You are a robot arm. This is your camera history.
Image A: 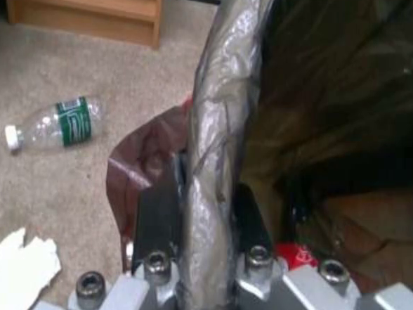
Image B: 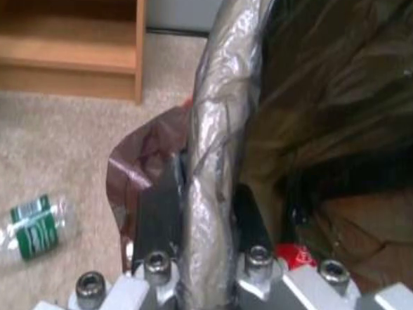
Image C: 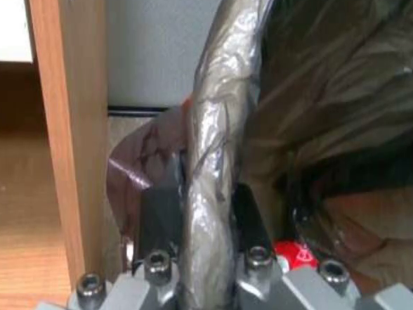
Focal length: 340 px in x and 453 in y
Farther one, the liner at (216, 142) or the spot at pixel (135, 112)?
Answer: The spot at pixel (135, 112)
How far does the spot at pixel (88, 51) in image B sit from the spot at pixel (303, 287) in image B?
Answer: Approximately 760mm
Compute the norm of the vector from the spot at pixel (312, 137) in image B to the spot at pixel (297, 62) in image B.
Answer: Approximately 49mm
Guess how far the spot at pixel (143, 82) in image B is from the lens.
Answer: Approximately 837mm
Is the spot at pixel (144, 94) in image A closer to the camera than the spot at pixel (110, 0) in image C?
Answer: No
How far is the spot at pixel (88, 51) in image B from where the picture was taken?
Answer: Approximately 762mm
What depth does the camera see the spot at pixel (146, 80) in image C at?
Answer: Approximately 520mm
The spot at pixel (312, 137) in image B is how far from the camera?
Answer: Approximately 198mm
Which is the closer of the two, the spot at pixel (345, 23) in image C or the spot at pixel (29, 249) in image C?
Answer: The spot at pixel (345, 23) in image C
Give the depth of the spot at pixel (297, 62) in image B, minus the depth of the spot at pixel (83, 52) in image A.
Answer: -670mm
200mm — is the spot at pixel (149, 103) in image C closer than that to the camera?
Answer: No
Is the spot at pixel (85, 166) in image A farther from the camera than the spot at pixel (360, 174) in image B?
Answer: Yes
